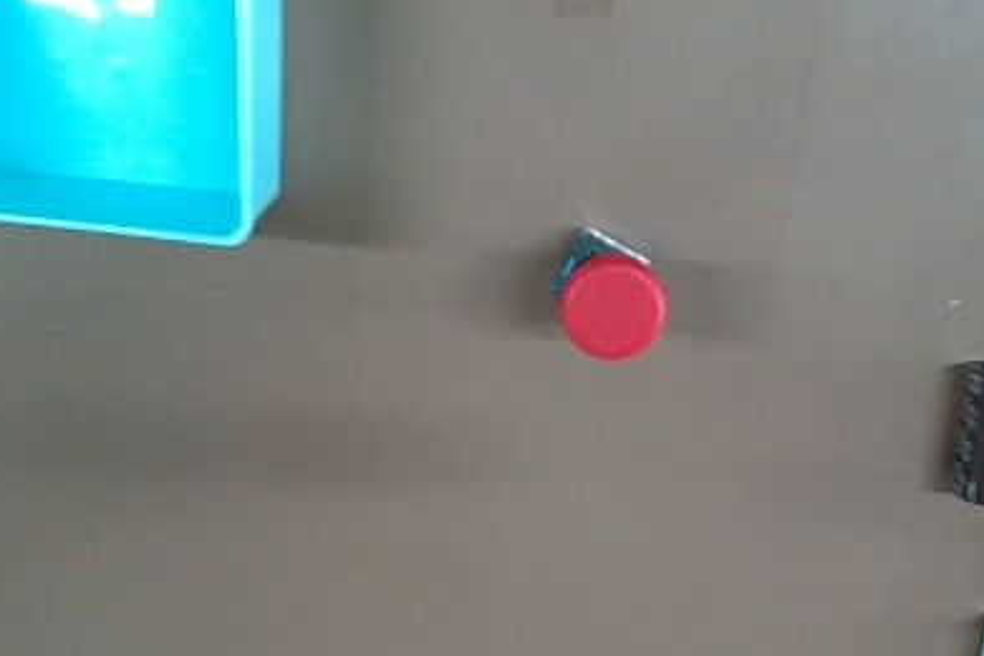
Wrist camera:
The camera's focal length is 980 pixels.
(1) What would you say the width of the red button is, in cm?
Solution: Roughly 4.5 cm
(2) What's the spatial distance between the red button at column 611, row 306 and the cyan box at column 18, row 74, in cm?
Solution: Roughly 26.6 cm
